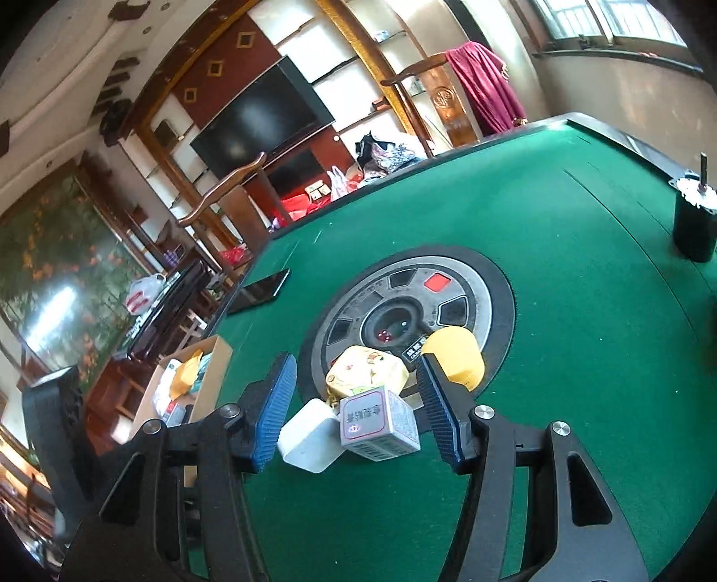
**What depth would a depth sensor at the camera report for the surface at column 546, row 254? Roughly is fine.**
21 cm

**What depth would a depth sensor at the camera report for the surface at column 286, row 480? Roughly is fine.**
19 cm

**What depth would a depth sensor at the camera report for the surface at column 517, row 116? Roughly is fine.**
78 cm

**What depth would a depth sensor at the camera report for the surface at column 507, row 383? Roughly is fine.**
16 cm

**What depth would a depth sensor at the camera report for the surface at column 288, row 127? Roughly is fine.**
185 cm

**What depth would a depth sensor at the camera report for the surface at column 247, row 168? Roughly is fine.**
92 cm

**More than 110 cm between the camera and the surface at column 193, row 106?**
yes

